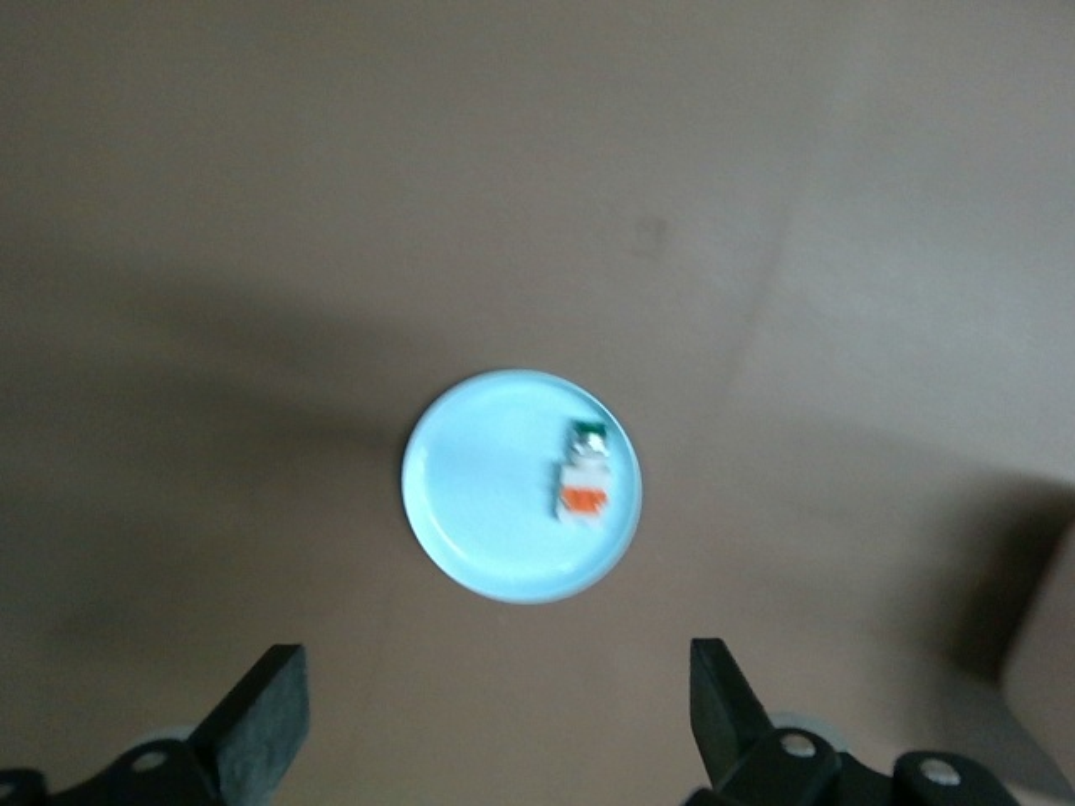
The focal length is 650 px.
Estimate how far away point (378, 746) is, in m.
0.57
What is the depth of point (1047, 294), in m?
0.47
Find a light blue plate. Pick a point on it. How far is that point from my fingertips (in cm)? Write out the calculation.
Where the fingertips would meet: at (502, 656), depth ≈ 16.4 cm
Light blue plate: at (487, 449), depth ≈ 51.3 cm
Forward = object depth - fingertip depth = 51.3 - 16.4 = 34.9 cm
Right of the fingertips ≈ -3.3 cm
Down from the fingertips ≈ -3.2 cm
Straight-line distance = sqrt(forward^2 + right^2 + down^2) = sqrt(34.9^2 + (-3.3)^2 + (-3.2)^2) = 35.2 cm
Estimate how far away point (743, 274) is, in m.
0.48
